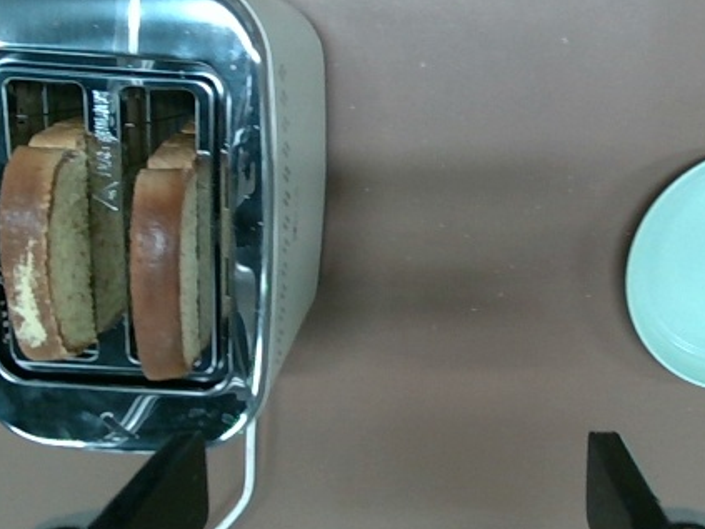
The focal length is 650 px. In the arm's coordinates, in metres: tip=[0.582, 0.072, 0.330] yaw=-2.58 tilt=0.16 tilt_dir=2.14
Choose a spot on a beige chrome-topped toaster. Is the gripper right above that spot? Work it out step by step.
Beige chrome-topped toaster: at (287, 127)
Where the gripper would land: (425, 173)
Error right in the image ≈ -0.069 m
Error up in the image ≈ 0.055 m
Image right, in the arm's axes = (cos(yaw), sin(yaw)) = (cos(-2.58), sin(-2.58)) = (-0.846, -0.533)
Image up, in the arm's axes = (-sin(yaw), cos(yaw)) = (0.533, -0.846)
Move = error right × image right + error up × image up = -0.069 × (-0.846, -0.533) + 0.055 × (0.533, -0.846) = (0.088, -0.010) m
Goal = tip + move = (0.582, 0.072) + (0.088, -0.010) = (0.670, 0.062) m
Length of the move = √(0.088² + (-0.010)²) = 0.089 m
Lined up (within 0.02 m)? 0.089 ≥ 0.02, so no
